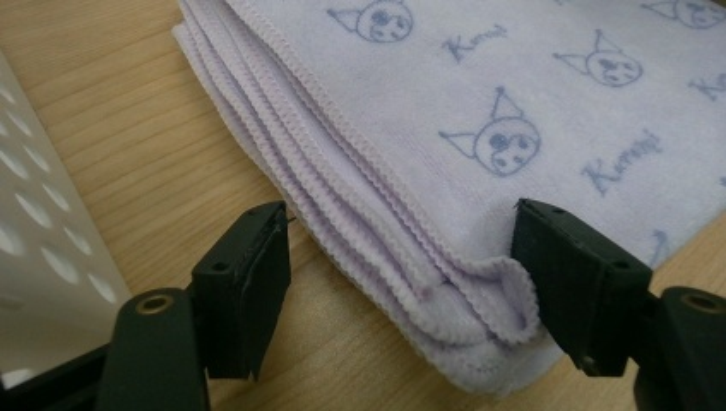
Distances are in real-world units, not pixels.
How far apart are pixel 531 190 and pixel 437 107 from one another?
1.31 inches

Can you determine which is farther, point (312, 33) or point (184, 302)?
point (312, 33)

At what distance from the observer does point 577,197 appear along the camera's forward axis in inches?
3.70

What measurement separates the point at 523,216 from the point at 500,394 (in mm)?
42

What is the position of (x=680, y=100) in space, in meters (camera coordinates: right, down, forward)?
(0.092, -0.031, 0.106)

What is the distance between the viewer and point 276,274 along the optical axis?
0.279ft

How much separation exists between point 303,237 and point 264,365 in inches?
1.51

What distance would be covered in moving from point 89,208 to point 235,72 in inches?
2.59

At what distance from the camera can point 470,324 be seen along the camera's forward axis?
0.082 m

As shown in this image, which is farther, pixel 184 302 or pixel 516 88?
pixel 516 88

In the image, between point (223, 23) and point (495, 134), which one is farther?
point (223, 23)

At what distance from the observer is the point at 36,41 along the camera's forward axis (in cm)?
15.0

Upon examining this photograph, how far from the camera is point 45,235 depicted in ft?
0.248

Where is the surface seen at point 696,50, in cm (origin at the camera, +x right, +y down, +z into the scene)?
(11.8, -5.5, 13.1)

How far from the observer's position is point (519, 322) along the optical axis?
83 mm

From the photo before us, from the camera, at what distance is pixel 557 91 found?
106 millimetres

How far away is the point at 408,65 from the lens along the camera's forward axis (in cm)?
10.7

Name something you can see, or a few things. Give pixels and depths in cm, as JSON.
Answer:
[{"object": "folded towel", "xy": [478, 146], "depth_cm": 9.7}]
